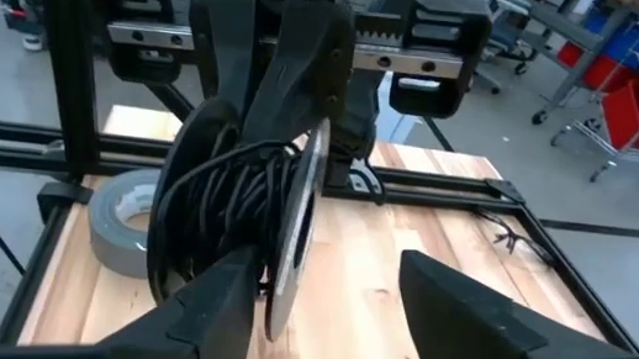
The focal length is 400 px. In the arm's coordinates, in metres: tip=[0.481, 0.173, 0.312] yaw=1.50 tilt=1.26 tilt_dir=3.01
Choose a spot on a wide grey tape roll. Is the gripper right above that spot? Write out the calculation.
Wide grey tape roll: pixel (120, 201)
Spot straight below the gripper: below the image
Error right in the image ≈ -0.173 m
Error up in the image ≈ 0.289 m
Image right, in the arm's axes = (cos(yaw), sin(yaw)) = (cos(1.50), sin(1.50)) = (0.071, 0.997)
Image up, in the arm's axes = (-sin(yaw), cos(yaw)) = (-0.997, 0.071)
Move = error right × image right + error up × image up = -0.173 × (0.071, 0.997) + 0.289 × (-0.997, 0.071) = (-0.300, -0.152) m
Goal = tip + move = (0.481, 0.173) + (-0.300, -0.152) = (0.181, 0.021) m
Distance to move = √((-0.300)² + (-0.152)²) = 0.336 m
Lined up (within 0.02 m)? 0.336 ≥ 0.02, so no
